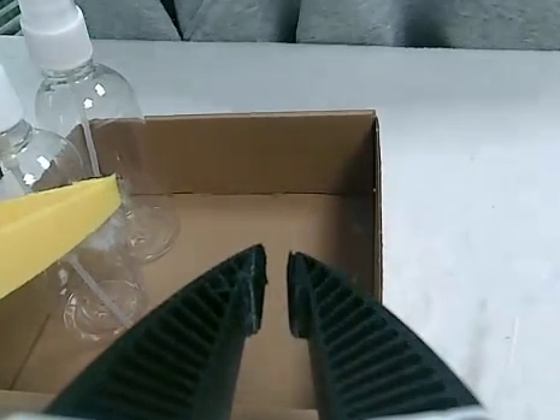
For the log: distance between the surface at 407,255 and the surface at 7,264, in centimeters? 16.9 centimeters
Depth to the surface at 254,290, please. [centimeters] 12.8 centimeters
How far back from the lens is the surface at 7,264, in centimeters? 16.7 centimeters
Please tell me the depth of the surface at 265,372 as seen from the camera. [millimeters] 225 millimeters
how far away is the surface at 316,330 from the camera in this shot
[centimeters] 10.9 centimeters
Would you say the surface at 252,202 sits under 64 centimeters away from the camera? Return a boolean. true
